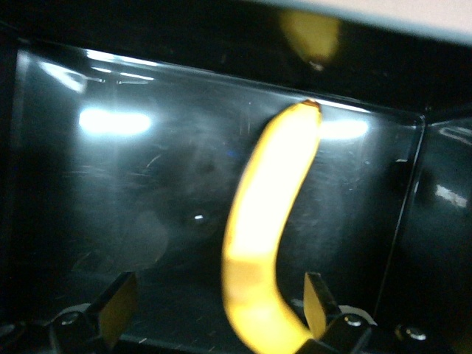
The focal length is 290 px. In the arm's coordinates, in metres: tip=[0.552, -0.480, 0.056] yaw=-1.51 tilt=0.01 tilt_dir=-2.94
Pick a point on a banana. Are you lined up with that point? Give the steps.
Banana: pixel (264, 322)
Spot straight below the gripper: (222, 274)
Gap right in the picture ≈ 0.027 m
Gap up in the picture ≈ -0.033 m
Picture right, in the arm's axes = (cos(yaw), sin(yaw)) = (cos(-1.51), sin(-1.51)) = (0.061, -0.998)
Picture up, in the arm's axes = (-sin(yaw), cos(yaw)) = (0.998, 0.061)
Move = gap right * picture right + gap up * picture up = 0.027 * (0.061, -0.998) + (-0.033) * (0.998, 0.061) = (-0.031, -0.029) m
Goal = tip + move = (0.552, -0.480) + (-0.031, -0.029) = (0.521, -0.509) m
Distance to move = sqrt((-0.031)^2 + (-0.029)^2) = 0.042 m
Lined up (within 0.02 m)? 0.042 >= 0.02, so no
